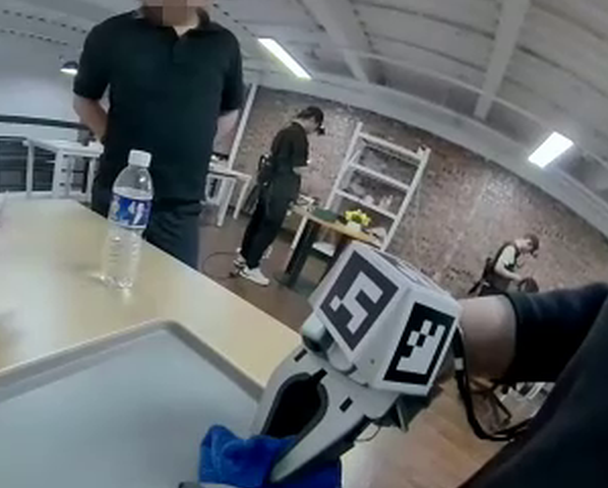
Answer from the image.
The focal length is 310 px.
**Question:** camera to the cloth @ [238, 458] distance pls
Report lengths in centimetres.
**Answer:** Approximately 19.5 cm.

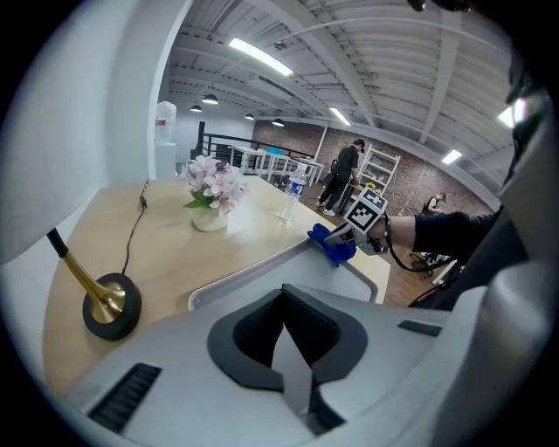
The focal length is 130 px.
**Question:** camera to the cloth @ [330, 244] distance pls
Report lengths in centimetres.
**Answer:** Approximately 37.8 cm.

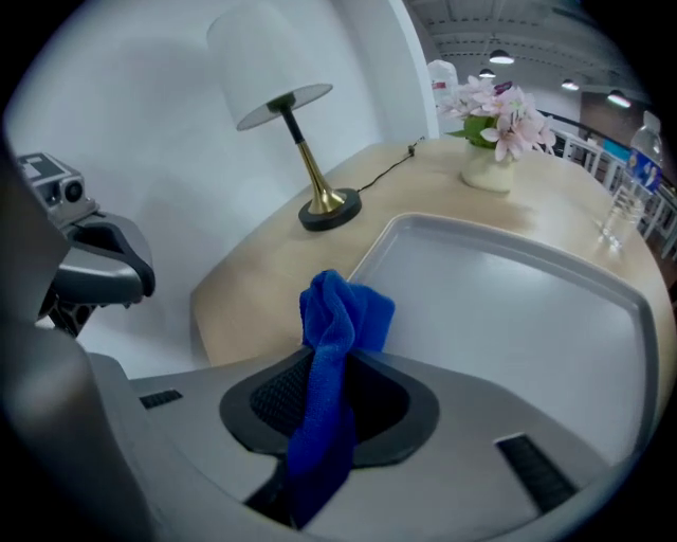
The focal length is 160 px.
**Question:** camera to the cloth @ [340, 318] distance pls
Report lengths in centimetres.
**Answer:** Approximately 9.8 cm.

